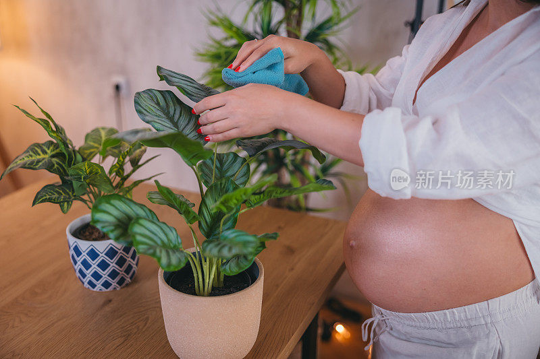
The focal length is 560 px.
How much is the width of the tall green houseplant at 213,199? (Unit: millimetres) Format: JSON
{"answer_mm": 357}

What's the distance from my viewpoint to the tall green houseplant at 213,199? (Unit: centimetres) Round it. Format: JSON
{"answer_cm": 86}

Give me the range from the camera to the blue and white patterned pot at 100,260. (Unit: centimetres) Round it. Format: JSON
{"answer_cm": 105}

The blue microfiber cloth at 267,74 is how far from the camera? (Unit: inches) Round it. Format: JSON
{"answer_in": 36}

